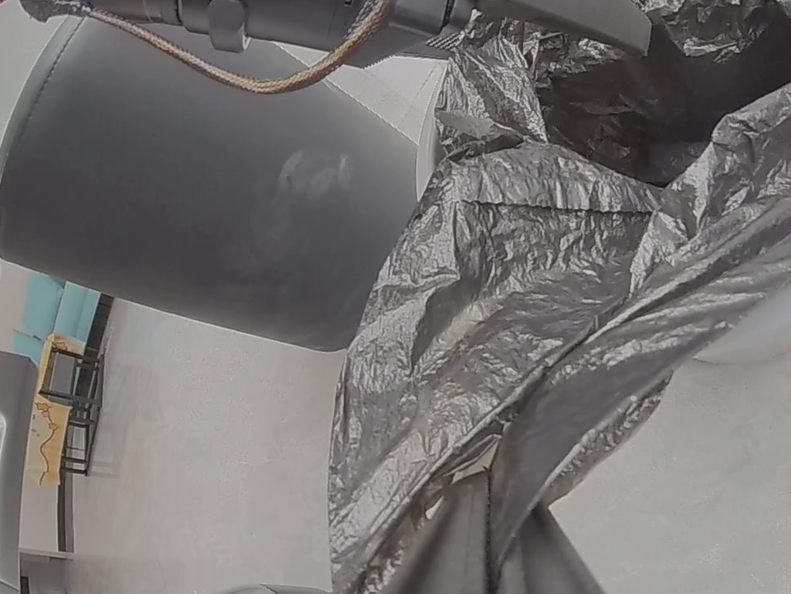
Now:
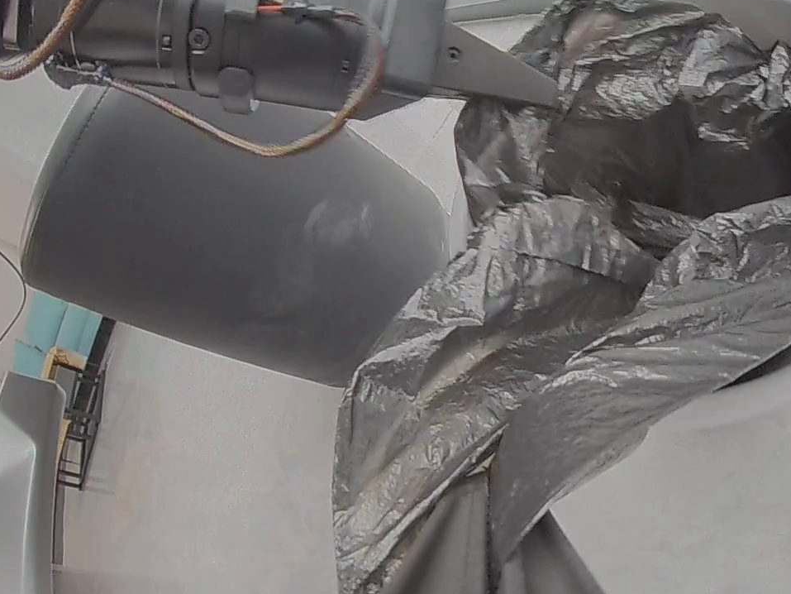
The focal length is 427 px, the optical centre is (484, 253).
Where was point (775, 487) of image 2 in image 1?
[785, 441]
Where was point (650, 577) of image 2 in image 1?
[654, 539]
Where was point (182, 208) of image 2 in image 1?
[149, 162]
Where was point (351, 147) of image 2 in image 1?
[330, 98]
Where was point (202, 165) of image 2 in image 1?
[168, 116]
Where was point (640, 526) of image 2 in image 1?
[642, 486]
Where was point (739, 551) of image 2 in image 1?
[748, 510]
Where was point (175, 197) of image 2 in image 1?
[141, 151]
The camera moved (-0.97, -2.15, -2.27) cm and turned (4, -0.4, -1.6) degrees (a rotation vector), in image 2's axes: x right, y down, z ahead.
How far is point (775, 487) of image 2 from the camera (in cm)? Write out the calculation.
In image 1: (785, 441)
Lens distortion: too large to triangulate
Depth by eye ~ 26.9 cm
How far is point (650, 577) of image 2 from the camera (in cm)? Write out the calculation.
In image 1: (654, 539)
Lens distortion: too large to triangulate
Depth by eye ~ 29.1 cm
